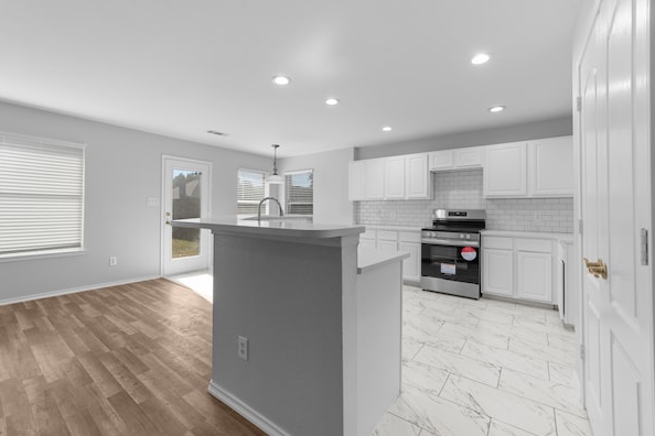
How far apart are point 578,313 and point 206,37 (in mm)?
3177

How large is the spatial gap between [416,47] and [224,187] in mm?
4706

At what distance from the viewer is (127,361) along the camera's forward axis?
91.6 inches

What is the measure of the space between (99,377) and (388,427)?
2.03 metres

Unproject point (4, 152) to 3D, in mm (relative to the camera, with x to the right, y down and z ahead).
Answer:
(-3981, -809, 3591)

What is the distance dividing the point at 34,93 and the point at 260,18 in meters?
3.07

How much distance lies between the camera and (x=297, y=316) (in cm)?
150

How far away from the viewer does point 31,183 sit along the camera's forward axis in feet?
12.5

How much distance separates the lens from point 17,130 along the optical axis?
364 centimetres

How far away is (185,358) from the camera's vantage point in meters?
2.41

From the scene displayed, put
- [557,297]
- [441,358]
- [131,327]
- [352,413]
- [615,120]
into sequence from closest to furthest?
[615,120], [352,413], [441,358], [131,327], [557,297]

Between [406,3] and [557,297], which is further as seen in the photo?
[557,297]

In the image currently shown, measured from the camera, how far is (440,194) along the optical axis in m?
5.10

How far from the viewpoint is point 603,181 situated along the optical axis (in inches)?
48.2

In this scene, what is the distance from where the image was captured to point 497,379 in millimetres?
2199

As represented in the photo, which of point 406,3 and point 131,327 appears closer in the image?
point 406,3

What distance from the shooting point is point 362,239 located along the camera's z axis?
548 cm

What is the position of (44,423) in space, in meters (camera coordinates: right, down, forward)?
(-1.60, 1.16, 1.66)

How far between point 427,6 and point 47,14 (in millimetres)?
2517

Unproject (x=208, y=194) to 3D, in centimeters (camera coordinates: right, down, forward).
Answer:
(-234, -47, 581)

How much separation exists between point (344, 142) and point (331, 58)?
310 cm

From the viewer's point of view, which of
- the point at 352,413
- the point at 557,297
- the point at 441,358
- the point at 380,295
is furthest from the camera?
the point at 557,297

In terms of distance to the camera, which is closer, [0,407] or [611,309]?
[611,309]
